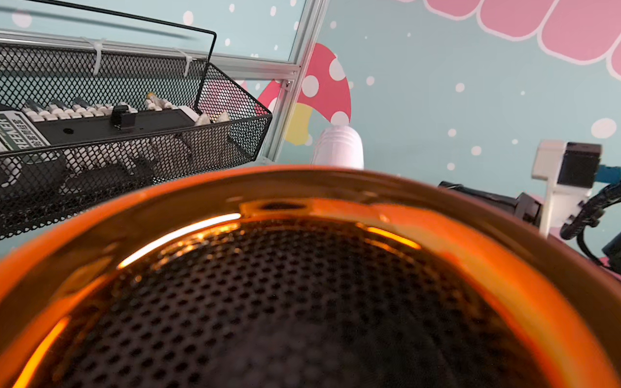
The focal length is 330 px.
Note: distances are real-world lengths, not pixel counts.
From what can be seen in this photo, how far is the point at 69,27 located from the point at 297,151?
555 mm

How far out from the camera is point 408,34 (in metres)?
0.680

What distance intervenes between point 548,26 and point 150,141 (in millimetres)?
649

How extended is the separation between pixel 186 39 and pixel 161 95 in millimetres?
107

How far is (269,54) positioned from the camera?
0.713 m

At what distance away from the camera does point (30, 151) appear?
223 millimetres

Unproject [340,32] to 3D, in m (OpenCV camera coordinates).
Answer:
(0.063, -0.335, 0.741)

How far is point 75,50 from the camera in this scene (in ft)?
1.135

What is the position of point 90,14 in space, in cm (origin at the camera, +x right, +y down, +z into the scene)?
(-27.1, -20.6, 38.6)

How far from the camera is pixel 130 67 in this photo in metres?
0.412

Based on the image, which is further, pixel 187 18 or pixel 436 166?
pixel 436 166

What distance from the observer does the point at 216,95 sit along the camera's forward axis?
0.527 m

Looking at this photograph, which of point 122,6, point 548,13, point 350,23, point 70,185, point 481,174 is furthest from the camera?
point 350,23

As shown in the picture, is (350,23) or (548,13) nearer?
(548,13)

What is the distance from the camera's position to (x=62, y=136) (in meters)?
0.303

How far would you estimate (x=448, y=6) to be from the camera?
63.8cm

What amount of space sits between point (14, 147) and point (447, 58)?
0.682 metres

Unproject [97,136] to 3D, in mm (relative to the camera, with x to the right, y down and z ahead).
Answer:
(-224, -56, 327)

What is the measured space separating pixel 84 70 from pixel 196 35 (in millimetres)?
214

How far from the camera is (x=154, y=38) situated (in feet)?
1.542

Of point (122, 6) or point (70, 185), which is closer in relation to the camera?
point (70, 185)

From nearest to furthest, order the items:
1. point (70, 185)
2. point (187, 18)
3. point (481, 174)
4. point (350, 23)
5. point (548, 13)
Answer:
point (70, 185) → point (187, 18) → point (548, 13) → point (481, 174) → point (350, 23)

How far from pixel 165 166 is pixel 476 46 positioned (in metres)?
0.586
